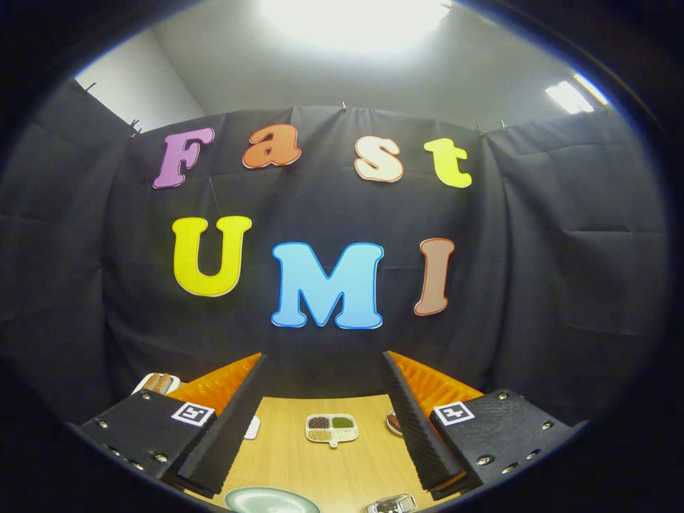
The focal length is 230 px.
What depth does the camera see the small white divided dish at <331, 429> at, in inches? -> 20.0 inches
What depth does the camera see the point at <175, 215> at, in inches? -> 24.3 inches
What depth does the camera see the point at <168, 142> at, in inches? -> 24.1 inches
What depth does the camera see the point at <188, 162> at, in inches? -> 24.8 inches
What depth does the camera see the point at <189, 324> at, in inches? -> 24.2 inches
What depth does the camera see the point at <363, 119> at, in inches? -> 28.7 inches
